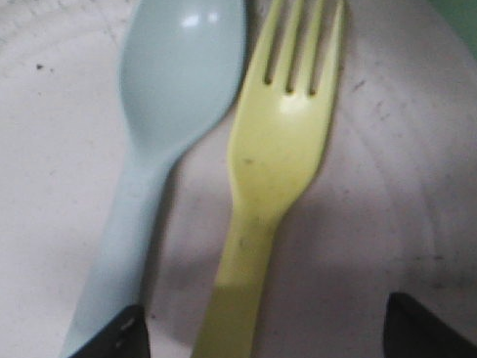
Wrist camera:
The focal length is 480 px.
### teleop check: sideways distance from claw to the plate at (x=419, y=205) (m)? Reply in plain English.
Measured left/right from the fingertips, the plate at (x=419, y=205) sits 0.038 m right.

### Move the jaws to point at the fork at (x=277, y=145): how far each way (m)? Reply in plain English.
The planar move that aligns the end effector with the fork at (x=277, y=145) is 0.001 m right and 0.041 m up.

### In the gripper's own coordinates, how far up or down is the plate at (x=419, y=205) from its approach axis (m)? Reply in plain English.
In the gripper's own frame, the plate at (x=419, y=205)'s up/down displacement from the approach line is 0.027 m up.

### The fork at (x=277, y=145): still ahead of the fingertips after they advance 0.05 m in the direction they face?
No.

### In the direction the fingers point, how far is the plate at (x=419, y=205) ahead of the jaws (m)? Reply in plain English.
For the fingertips to be even with the plate at (x=419, y=205), the arm must advance 0.019 m.

